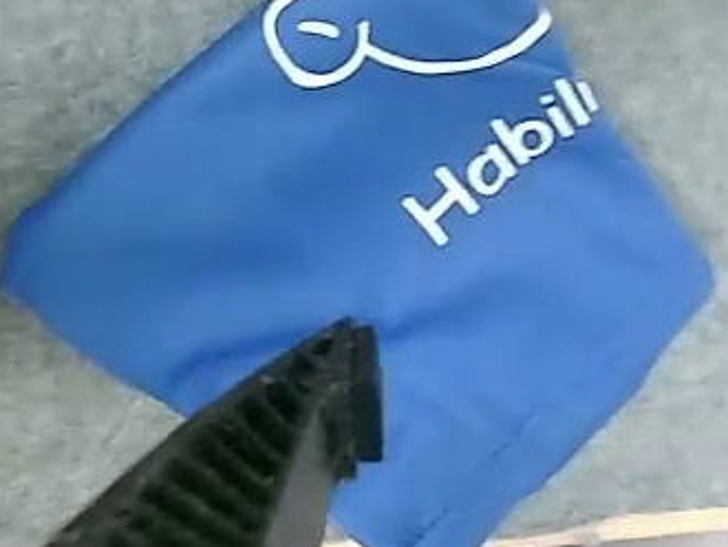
1. What's the distance to the spot at 356,204 from the camera position? A rough figure will do.
288mm
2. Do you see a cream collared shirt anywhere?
no
3. At what distance from the camera does the spot at 718,356 appear? A rough figure will do.
375mm
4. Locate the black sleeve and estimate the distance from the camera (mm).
The camera can't see the black sleeve from here.
5. Give the pixel coordinates of a folded blue shirt.
371,195
